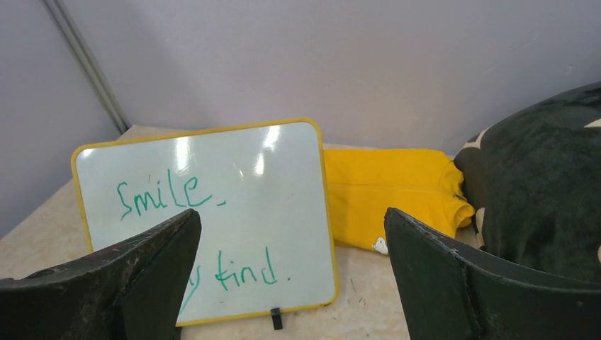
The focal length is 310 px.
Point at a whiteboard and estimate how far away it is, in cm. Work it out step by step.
Position in the image: (241, 173)
Edge pixels: (194, 133), (216, 320)
Span in pixels = √((216 − 194)² + (320 − 133)²) = 188 px
True span ≈ 27.4 cm
Distance from the camera = focal length × true span / span in pixels = 310 × 27.4 / 188 = 45.2 cm
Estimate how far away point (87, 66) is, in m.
0.81
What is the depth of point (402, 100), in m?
0.68
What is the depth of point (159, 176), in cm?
42.5
